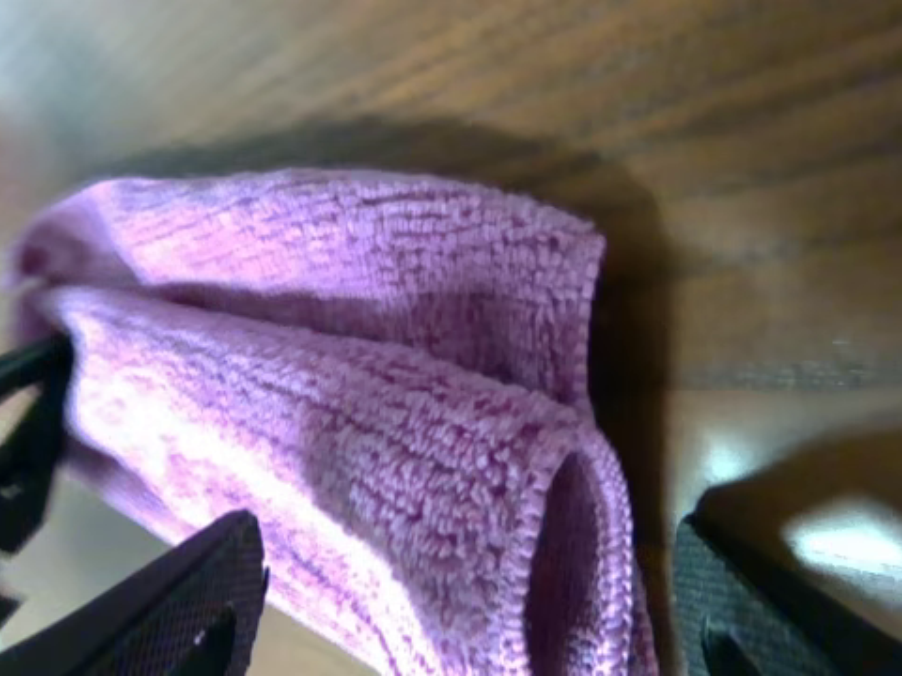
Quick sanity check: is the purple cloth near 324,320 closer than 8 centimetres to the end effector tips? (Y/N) Y
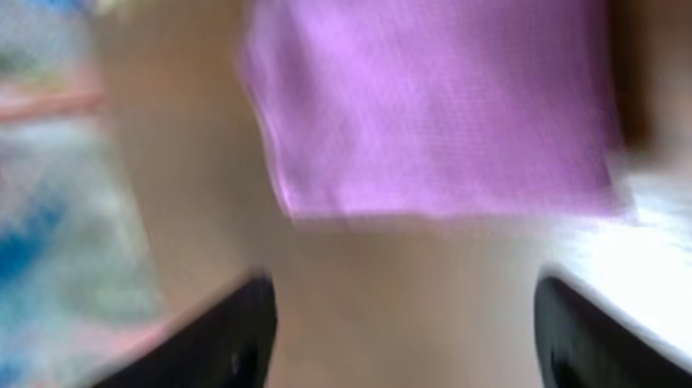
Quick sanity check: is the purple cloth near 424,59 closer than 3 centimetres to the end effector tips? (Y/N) N
